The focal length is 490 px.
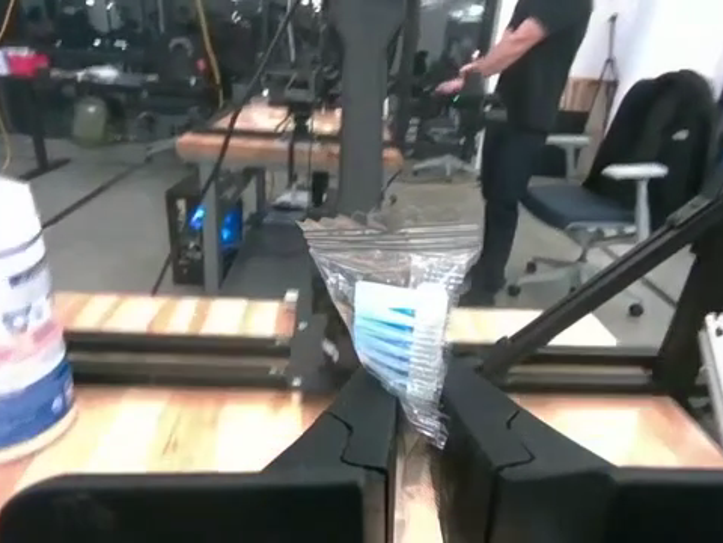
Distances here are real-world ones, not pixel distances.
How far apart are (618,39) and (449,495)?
5.032 metres

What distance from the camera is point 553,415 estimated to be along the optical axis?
19.51 inches

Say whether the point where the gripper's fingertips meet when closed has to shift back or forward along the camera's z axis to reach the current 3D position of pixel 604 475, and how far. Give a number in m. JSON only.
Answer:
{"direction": "back", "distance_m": 0.073}

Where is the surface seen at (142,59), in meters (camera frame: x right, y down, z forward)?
(-1.824, -1.762, 4.064)

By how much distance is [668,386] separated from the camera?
1.742ft

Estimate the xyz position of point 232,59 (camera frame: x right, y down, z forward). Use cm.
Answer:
(-110.9, -182.2, 420.8)

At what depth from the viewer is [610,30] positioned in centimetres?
419.5

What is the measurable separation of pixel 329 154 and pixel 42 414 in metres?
1.340

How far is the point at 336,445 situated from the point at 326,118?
2080mm

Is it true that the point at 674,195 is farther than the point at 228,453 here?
Yes

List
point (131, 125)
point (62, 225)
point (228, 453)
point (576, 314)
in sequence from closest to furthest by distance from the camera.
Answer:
point (228, 453), point (576, 314), point (62, 225), point (131, 125)

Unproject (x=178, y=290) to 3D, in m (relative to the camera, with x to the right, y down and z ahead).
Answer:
(-0.872, 0.090, 2.330)

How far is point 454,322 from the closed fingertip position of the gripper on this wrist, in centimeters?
55.7

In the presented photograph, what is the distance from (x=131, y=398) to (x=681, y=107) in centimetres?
239.4

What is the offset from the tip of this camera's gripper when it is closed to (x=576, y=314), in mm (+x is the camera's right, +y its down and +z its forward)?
(202, 22, 371)

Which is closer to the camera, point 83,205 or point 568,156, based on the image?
point 568,156

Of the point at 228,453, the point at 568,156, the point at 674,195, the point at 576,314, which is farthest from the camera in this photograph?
the point at 568,156

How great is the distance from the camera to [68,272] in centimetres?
251.9

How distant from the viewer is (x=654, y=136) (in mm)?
2124

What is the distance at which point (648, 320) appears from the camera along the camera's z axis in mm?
2442

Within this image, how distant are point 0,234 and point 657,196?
2.401m

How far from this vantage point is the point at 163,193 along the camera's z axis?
148.16 inches

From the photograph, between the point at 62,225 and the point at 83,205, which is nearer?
the point at 62,225

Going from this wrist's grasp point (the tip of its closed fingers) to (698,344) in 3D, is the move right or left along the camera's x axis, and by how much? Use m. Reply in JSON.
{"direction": "right", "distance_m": 0.340}

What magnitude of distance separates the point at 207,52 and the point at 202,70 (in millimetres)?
157

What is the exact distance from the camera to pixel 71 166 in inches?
163.67

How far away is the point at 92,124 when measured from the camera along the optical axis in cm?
454.2
